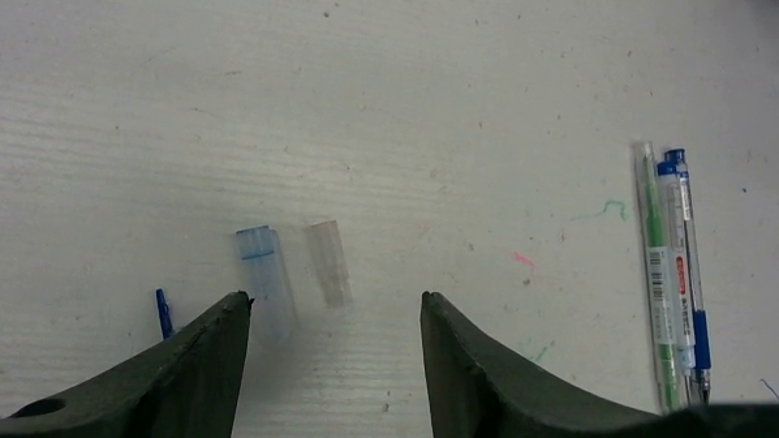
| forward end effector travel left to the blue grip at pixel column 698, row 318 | 5.0 cm |
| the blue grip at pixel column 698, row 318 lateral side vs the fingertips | right |
